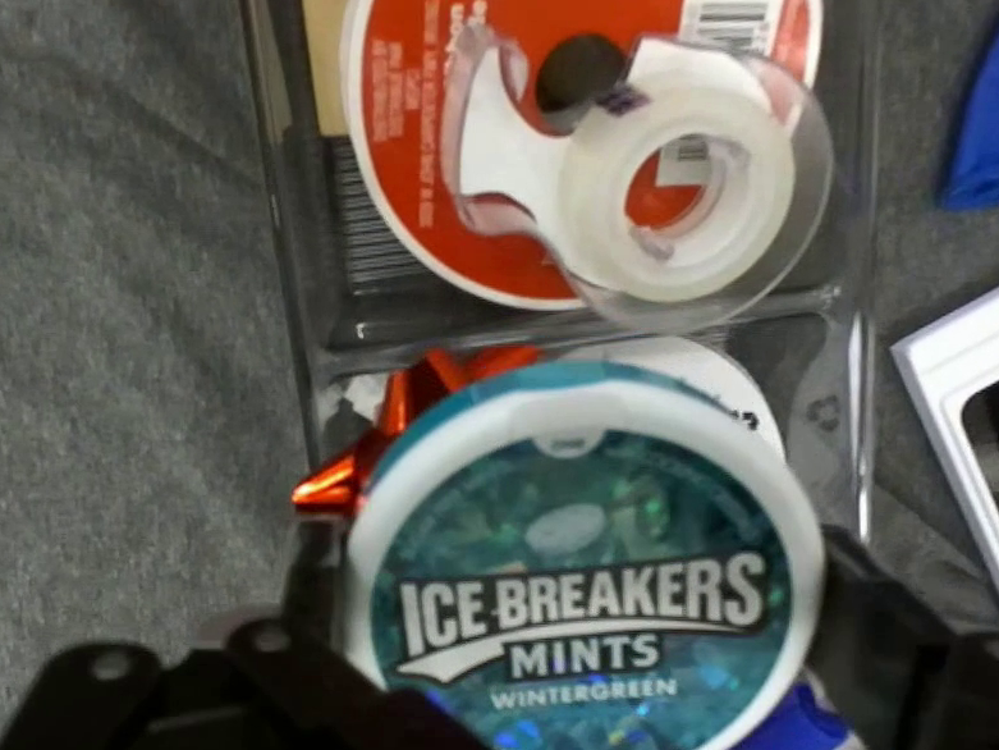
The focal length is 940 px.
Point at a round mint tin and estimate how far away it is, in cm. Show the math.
Position in the image: (589, 548)
Edges: (390, 449), (789, 687)
Apparent size = √((789 − 390)² + (687 − 449)²) = 465 px
Actual size ≈ 7.7 cm
Depth = focal length × actual size / apparent size = 940 × 7.7 / 465 = 15.6 cm
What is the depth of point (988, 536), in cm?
27.2
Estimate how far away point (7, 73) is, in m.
0.24
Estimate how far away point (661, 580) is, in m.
0.15
